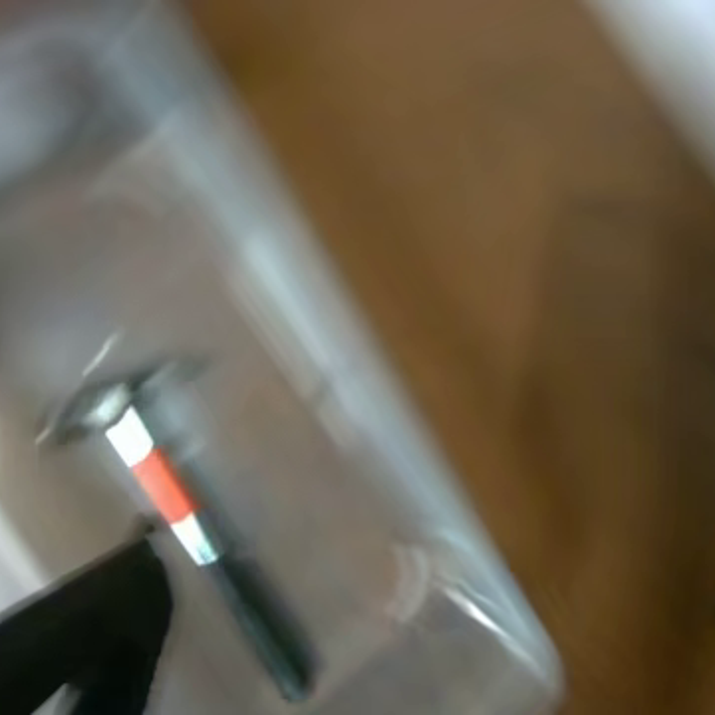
Query: Relative to where the hand is now, is the hammer left or right?
Result: To grasp the hammer, the jaws have to slide left.
Query: How far does the hand have to reach forward to get level with the hammer? No need to be exact.
Result: Projected onto the approach axis, the distance from the fingertips to the hammer comes to 0.20 meters.
